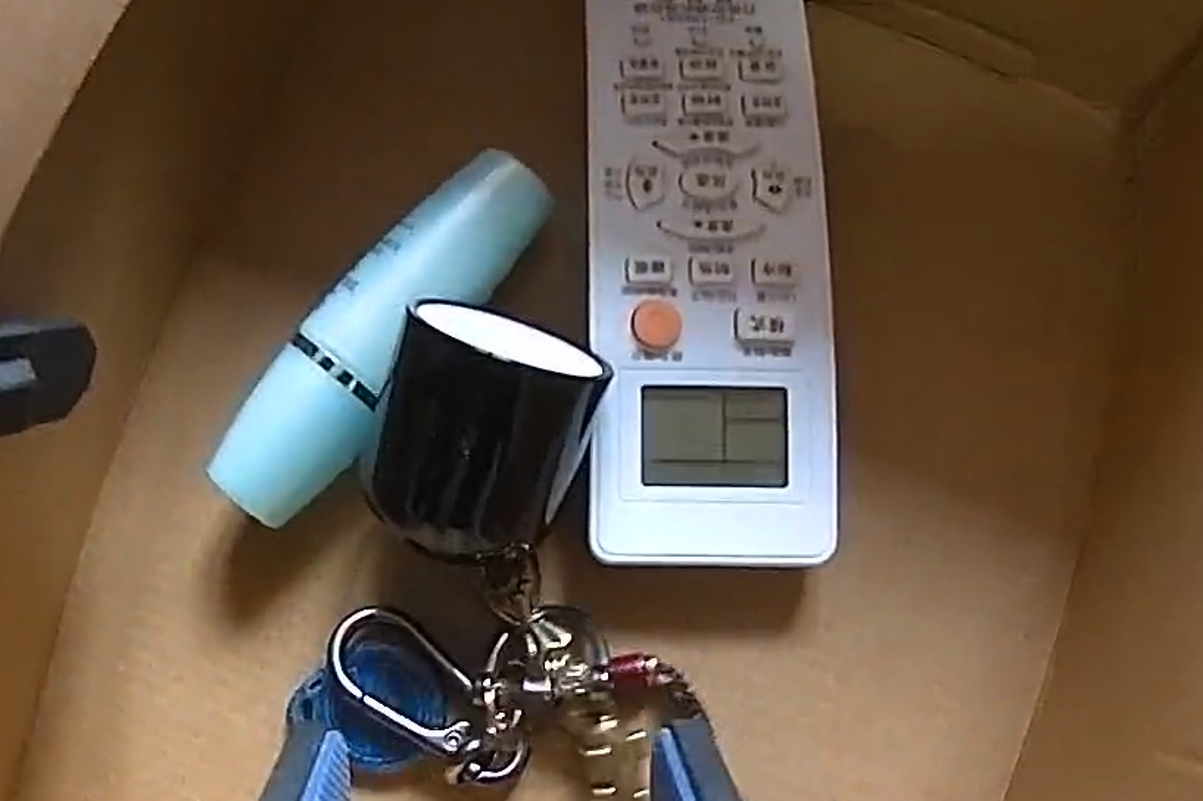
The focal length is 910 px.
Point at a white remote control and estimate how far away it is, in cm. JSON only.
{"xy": [708, 258], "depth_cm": 16.3}
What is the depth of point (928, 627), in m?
0.17
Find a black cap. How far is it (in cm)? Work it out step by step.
Location: (485, 427)
Opposite edges: (378, 402), (574, 473)
Apparent span = sqrt((574 - 378)^2 + (473 - 402)^2) = 208 px
True span: about 3.5 cm
Depth = focal length * true span / apparent span = 910 * 3.5 / 208 = 15.3 cm
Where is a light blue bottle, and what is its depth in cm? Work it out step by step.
Location: (374, 339)
Opposite edges: (240, 510), (512, 156)
Apparent span = sqrt((512 - 240)^2 + (510 - 156)^2) = 446 px
True span: about 8.8 cm
Depth = focal length * true span / apparent span = 910 * 8.8 / 446 = 18.0 cm
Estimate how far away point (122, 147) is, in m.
0.16
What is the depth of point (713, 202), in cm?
16.4
